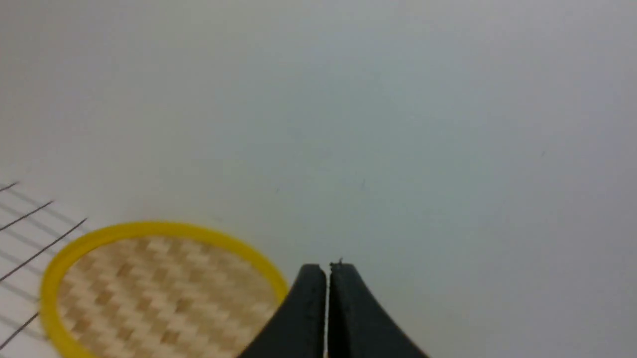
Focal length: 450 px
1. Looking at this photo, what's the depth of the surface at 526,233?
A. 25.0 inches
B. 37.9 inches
A
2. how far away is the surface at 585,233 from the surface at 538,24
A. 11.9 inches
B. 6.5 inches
A
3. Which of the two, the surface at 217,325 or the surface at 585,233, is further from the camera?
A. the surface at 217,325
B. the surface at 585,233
B
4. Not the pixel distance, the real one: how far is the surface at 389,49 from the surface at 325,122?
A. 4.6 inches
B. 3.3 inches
A
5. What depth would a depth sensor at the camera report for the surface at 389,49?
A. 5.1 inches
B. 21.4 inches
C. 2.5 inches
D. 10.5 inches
B
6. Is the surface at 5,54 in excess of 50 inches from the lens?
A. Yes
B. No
B
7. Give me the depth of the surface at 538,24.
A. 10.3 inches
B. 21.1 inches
B
